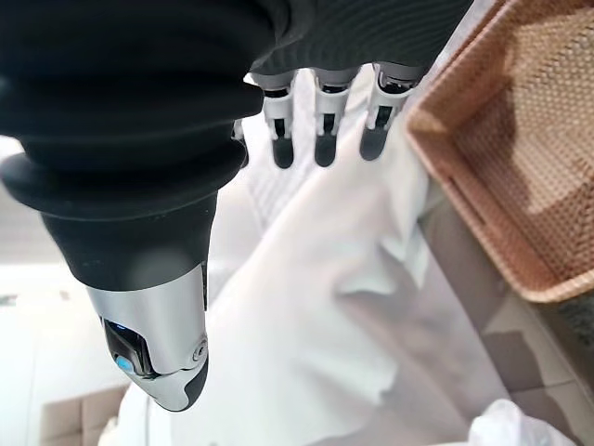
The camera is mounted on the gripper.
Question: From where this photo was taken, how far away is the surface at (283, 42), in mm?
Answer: 72 millimeters.

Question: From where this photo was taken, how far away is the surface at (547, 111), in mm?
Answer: 355 millimeters.

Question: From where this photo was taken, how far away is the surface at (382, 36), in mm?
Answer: 84 millimeters.

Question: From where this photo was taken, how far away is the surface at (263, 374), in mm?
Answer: 374 millimeters.

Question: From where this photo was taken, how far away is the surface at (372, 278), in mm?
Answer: 369 millimeters.

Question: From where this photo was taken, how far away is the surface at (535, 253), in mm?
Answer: 349 millimeters.

